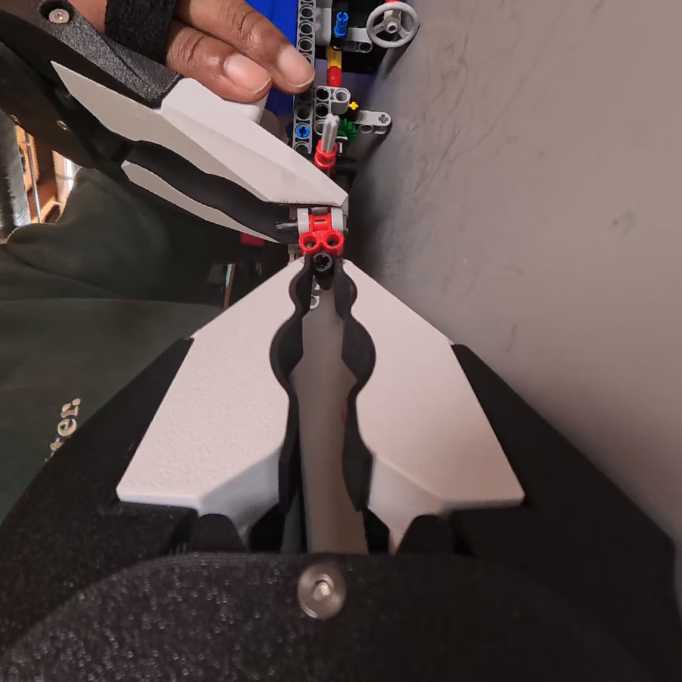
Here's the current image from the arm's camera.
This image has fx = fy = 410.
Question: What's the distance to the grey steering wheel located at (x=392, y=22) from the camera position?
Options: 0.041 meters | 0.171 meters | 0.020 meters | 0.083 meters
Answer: 0.171 meters

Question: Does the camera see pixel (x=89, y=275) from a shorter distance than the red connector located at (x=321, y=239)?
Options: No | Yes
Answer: No

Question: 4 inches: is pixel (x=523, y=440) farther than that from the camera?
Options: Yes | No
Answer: No

